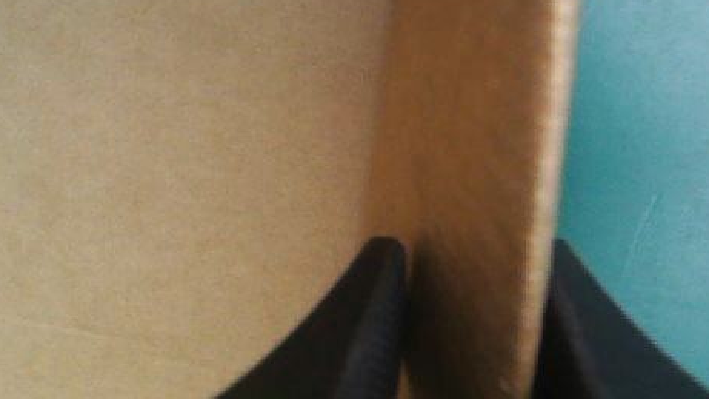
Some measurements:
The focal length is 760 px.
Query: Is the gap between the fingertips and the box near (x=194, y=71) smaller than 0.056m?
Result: No.
